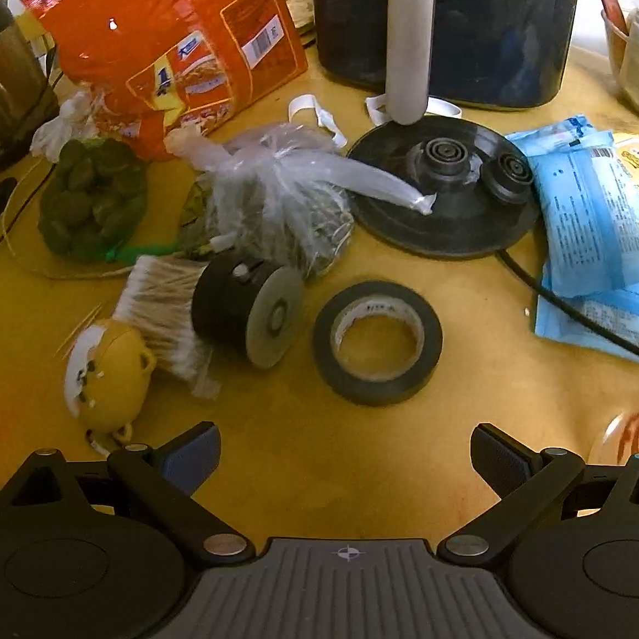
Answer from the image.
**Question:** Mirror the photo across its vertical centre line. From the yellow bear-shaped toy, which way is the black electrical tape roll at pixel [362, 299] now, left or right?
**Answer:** Left

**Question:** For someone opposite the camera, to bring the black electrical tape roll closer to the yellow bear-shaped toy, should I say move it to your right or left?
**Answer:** Right

